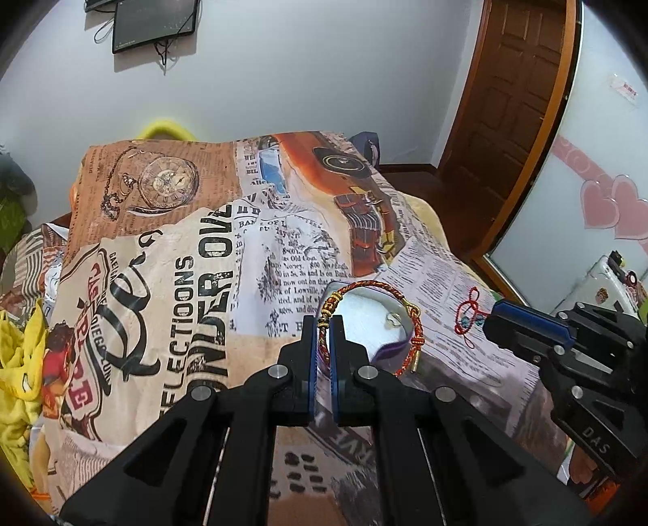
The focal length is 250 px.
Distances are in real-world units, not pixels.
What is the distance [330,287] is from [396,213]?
243 mm

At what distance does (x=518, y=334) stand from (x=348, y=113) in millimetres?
1548

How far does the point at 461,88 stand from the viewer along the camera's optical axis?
1.384 metres

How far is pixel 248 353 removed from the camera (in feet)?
0.692

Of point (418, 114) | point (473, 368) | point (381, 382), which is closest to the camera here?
point (381, 382)

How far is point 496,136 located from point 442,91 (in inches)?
21.22

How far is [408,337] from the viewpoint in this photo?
21.7 centimetres

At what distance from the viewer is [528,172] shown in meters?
0.759

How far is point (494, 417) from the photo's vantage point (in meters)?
0.166

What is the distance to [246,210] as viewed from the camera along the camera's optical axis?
309 mm

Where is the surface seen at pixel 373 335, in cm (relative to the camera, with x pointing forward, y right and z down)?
(22.5, 4.6, 7.1)

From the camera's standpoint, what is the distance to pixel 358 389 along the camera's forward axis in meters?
0.074

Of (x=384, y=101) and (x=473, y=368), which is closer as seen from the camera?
(x=473, y=368)

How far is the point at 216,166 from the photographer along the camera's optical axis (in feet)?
1.716

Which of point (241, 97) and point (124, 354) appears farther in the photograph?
point (241, 97)

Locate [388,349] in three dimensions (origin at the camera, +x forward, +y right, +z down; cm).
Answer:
(21.4, 5.8, 8.2)

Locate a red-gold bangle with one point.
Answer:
(371, 324)

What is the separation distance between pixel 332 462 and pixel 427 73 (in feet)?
6.530
